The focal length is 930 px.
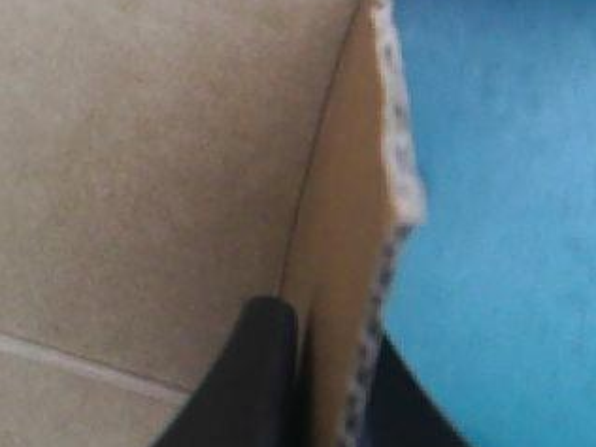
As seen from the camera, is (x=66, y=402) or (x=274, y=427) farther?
(x=66, y=402)

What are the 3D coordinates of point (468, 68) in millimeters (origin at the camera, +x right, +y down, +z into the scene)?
(37, -34, 201)

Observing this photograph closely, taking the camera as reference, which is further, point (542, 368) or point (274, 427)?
point (542, 368)

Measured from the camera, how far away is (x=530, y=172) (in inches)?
8.19

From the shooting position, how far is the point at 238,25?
19.7 cm

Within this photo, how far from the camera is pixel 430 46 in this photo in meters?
0.200

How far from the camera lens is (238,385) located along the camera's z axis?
96 mm

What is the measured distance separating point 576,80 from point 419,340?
2.69 inches

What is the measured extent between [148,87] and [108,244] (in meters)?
0.036

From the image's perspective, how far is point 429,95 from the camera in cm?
20.3

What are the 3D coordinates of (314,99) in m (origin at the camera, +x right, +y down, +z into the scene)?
(0.003, -0.027, 0.201)

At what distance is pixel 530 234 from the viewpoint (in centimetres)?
21.2

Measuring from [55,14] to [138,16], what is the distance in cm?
1.8

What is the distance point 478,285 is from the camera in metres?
0.215

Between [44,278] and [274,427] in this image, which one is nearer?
[274,427]

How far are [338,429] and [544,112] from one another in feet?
0.438

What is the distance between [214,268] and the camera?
211mm

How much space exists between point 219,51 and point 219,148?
2.1 cm

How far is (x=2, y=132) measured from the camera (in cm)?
20.2

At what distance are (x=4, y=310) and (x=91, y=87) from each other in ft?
0.178

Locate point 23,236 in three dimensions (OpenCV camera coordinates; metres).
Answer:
(-0.061, 0.003, 0.208)
